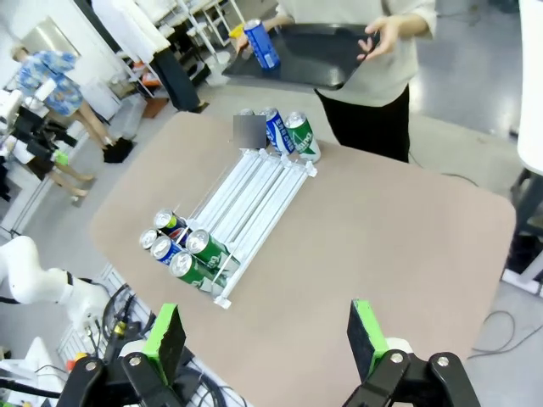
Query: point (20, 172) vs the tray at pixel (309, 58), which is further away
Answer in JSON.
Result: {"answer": "point (20, 172)"}
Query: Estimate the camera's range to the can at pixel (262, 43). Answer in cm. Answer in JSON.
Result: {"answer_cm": 71.0}
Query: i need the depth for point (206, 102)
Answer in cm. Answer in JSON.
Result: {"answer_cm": 284.5}
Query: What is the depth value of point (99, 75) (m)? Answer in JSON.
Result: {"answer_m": 3.598}
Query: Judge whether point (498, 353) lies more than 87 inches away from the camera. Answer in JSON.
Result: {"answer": false}
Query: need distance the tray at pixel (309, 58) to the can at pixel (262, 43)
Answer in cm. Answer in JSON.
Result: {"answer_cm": 12.5}
